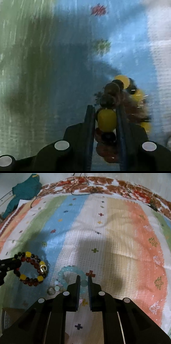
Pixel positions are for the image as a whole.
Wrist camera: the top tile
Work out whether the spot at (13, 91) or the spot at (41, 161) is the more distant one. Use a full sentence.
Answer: Of the spot at (13, 91) and the spot at (41, 161), the one with the larger depth is the spot at (13, 91).
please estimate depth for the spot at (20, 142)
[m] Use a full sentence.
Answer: The estimated depth of the spot at (20, 142) from the camera is 0.175 metres.
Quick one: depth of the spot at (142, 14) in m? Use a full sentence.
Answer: From where the picture was taken, the spot at (142, 14) is about 0.214 metres away.
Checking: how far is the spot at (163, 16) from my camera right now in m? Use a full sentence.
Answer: The range from the camera to the spot at (163, 16) is 0.212 metres.
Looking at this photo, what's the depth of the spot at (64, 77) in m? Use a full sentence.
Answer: The distance between the lens and the spot at (64, 77) is 0.197 metres.
